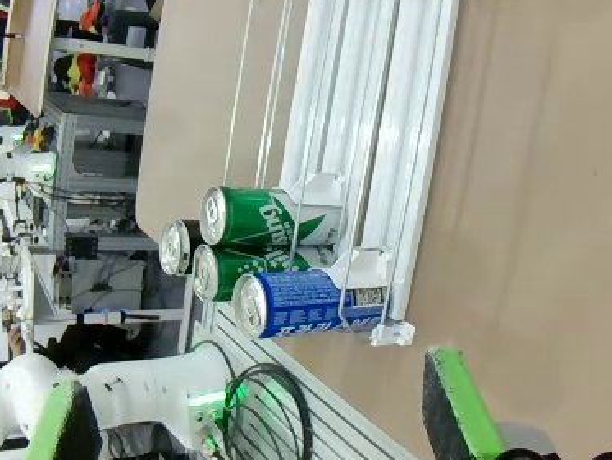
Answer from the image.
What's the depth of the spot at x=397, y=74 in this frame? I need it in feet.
about 1.7 feet
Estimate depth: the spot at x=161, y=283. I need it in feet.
about 11.1 feet
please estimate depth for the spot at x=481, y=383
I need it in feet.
about 1.5 feet
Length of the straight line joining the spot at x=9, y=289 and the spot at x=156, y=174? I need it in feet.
about 6.0 feet
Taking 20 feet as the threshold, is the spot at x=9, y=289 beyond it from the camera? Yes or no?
no
